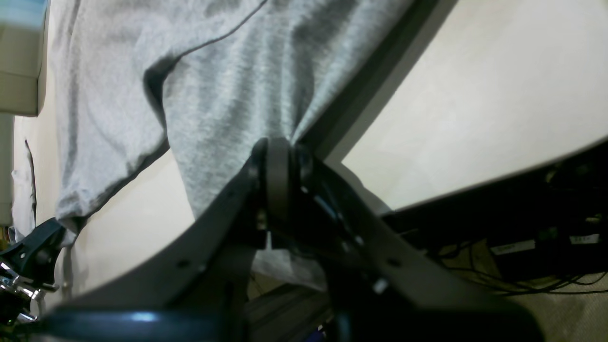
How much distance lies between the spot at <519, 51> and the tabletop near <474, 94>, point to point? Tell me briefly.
Just about 15 mm.
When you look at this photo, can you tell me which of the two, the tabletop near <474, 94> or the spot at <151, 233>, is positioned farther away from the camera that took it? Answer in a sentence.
The spot at <151, 233>, it's more distant.
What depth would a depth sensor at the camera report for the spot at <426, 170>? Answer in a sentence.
I'd say 86 mm.
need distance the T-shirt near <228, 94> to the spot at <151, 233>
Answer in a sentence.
The distance is about 146 mm.
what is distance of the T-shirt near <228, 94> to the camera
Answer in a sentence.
That's 126 mm.
